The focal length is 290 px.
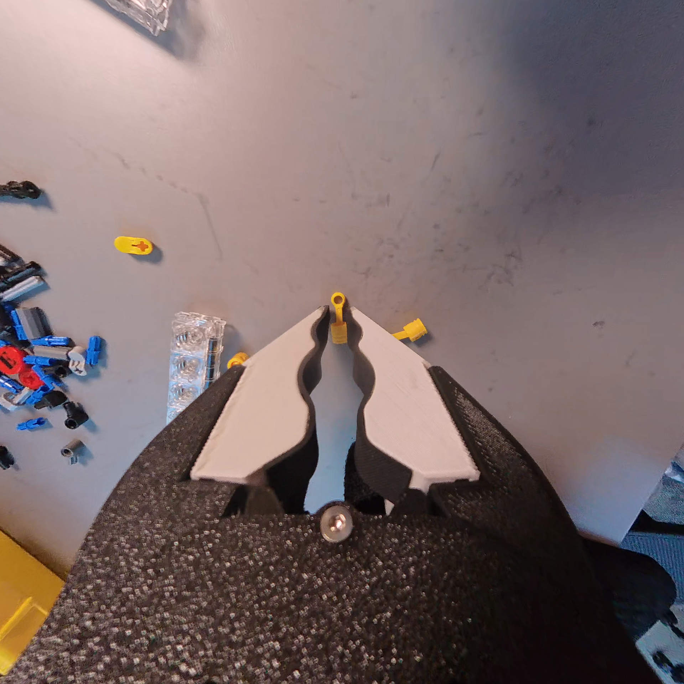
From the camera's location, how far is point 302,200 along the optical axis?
0.140 metres

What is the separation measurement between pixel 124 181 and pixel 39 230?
51 mm

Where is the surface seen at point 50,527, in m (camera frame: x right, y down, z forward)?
(-0.206, 0.131, 0.203)

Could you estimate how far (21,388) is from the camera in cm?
16.4

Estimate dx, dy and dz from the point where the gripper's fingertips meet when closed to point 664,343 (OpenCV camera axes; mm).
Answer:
(187, 16, 14)

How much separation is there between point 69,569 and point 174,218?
27.3cm

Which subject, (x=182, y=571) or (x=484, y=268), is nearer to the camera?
(x=182, y=571)

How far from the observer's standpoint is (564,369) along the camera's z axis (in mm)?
171

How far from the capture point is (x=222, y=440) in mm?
72

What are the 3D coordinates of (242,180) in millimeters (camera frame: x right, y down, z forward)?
(-47, -77, 136)

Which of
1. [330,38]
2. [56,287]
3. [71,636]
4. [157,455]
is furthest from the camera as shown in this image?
[56,287]

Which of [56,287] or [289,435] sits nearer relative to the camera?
[289,435]

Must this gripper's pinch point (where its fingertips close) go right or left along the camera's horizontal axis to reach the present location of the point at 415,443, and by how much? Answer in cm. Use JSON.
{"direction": "right", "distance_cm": 1.8}

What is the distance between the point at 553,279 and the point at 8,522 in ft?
1.259

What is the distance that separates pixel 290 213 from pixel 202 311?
70 mm

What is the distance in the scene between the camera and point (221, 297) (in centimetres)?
15.4

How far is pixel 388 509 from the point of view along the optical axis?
0.635ft

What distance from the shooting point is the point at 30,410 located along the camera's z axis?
172mm

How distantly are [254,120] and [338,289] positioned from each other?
0.275 feet

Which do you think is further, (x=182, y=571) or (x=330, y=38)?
(x=330, y=38)

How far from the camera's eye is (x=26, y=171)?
133 mm

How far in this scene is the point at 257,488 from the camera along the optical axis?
61 mm

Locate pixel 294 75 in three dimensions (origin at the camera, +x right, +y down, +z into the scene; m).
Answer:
(-0.020, -0.115, 0.123)

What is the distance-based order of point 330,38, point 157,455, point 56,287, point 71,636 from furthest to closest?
point 56,287
point 330,38
point 157,455
point 71,636

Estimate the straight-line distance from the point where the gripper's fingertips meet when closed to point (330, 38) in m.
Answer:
0.117

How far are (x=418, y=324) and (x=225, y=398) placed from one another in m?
0.105

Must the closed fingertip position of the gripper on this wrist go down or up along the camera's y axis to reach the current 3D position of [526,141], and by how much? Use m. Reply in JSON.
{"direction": "up", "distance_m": 0.078}
